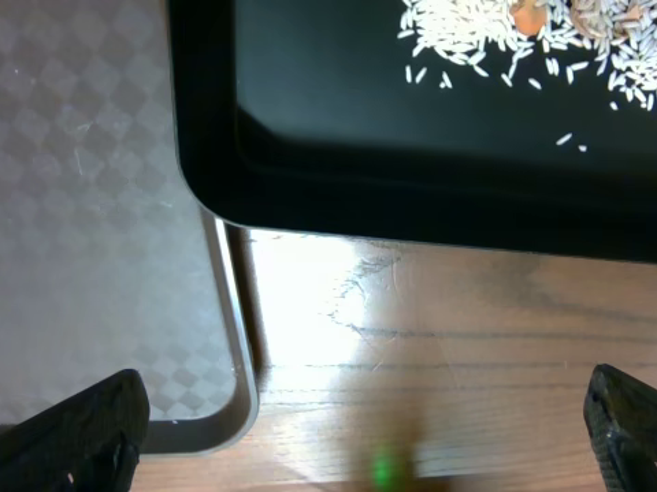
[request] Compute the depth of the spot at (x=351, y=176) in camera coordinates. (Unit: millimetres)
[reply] 195 millimetres
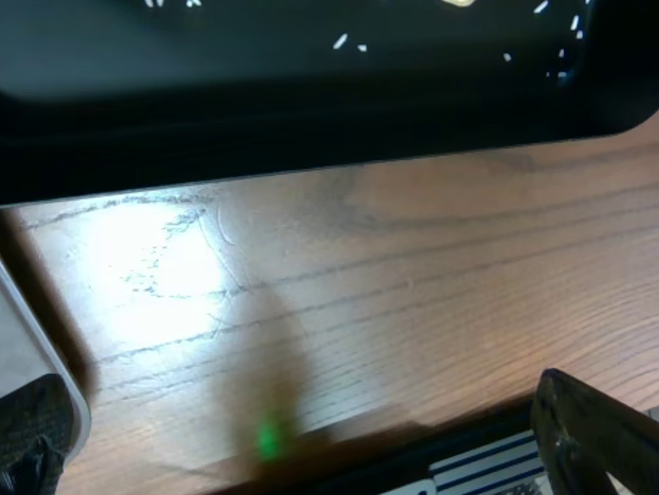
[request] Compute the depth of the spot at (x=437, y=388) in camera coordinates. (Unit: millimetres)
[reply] 303 millimetres
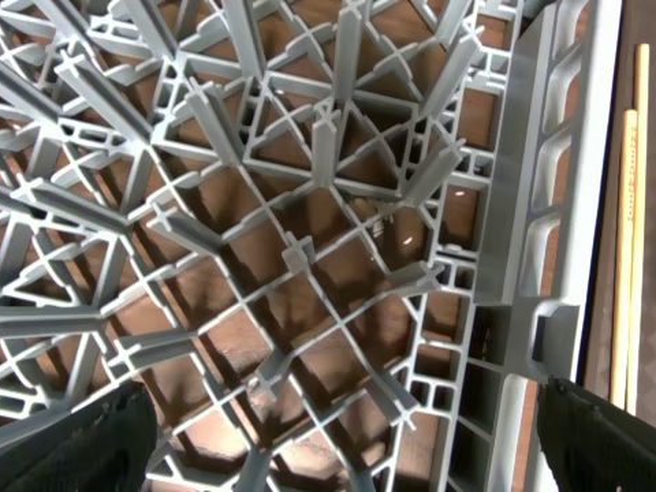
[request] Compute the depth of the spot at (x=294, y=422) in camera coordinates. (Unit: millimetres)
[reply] 249 millimetres
